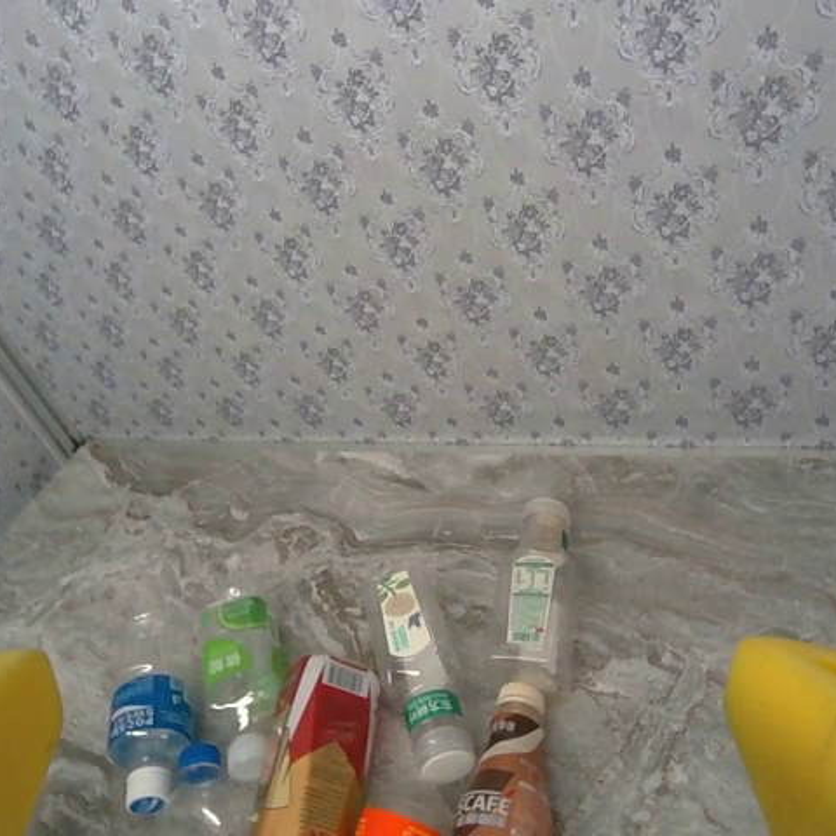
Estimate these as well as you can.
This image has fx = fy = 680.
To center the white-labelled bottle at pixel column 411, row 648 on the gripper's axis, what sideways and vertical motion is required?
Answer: Move the gripper 0.019m right and 0.287m down.
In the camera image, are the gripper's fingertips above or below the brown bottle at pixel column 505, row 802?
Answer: The gripper's fingertips appear above the brown bottle at pixel column 505, row 802 in the camera image.
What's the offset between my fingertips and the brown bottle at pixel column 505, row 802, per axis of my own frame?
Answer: Move 0.070m right, 0.300m down and 0.192m forward.
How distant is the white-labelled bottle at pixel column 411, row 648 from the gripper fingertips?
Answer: Close to 0.418m.
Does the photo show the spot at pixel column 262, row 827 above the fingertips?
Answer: No.
